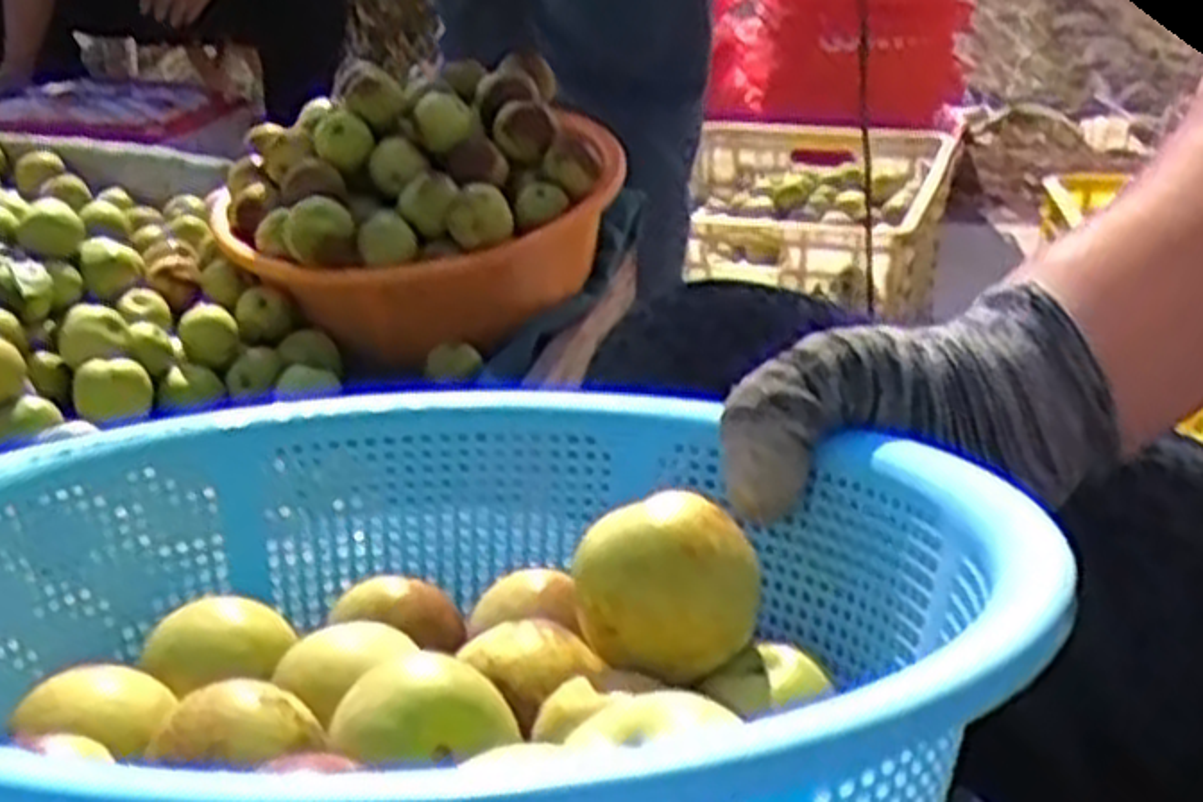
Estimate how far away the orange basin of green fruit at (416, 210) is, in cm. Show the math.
Edge pixels: (207, 198), (619, 196)
Real span ≈ 25.8 cm
Span in the image = √((619 - 207)² + (198 - 196)²) = 412 px
Focal length ≈ 1360 px
Depth = focal length × real span / span in the image = 1360 × 25.8 / 412 = 85.2 cm
